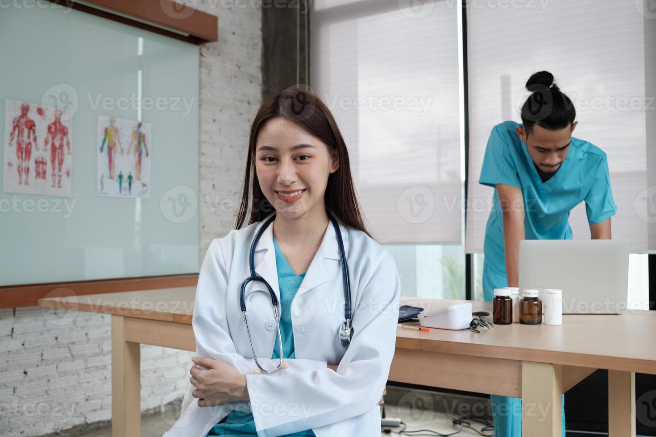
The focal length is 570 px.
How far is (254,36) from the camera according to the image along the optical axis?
459cm

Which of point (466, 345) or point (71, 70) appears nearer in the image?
point (466, 345)

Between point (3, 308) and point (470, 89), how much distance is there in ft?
9.83

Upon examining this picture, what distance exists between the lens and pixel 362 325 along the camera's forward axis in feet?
4.39

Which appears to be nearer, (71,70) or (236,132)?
(71,70)

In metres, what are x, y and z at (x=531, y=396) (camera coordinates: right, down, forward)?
(0.50, 0.44, 1.41)

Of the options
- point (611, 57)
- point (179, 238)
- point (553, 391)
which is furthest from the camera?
point (179, 238)

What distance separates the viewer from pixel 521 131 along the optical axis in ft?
7.40

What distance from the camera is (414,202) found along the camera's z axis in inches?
152

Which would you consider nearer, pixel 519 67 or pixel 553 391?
pixel 553 391

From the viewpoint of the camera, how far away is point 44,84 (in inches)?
126

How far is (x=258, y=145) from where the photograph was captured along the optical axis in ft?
4.76

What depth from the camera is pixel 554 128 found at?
210 cm

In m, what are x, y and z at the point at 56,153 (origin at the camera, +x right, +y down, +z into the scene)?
(-1.54, -0.37, 3.23)

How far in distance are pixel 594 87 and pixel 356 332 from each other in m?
2.66

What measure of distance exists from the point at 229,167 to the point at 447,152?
1.66 meters

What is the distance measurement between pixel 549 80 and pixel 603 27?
134 cm

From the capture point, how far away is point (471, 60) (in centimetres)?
371

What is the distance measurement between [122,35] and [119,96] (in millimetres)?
402

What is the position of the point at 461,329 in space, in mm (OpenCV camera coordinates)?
(395, 330, 1690)

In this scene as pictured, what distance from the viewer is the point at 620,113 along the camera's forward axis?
3.22m

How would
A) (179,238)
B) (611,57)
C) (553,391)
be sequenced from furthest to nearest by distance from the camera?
(179,238)
(611,57)
(553,391)

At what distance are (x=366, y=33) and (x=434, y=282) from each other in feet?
6.19
